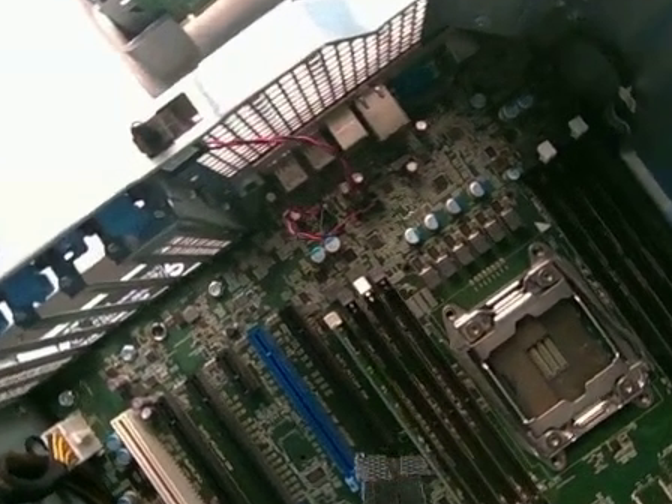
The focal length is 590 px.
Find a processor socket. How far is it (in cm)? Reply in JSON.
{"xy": [551, 354], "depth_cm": 30.8}
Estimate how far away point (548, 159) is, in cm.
29.6
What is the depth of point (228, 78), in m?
0.165
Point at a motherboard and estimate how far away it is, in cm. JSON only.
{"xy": [461, 294], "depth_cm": 31.1}
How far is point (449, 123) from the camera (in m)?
0.314
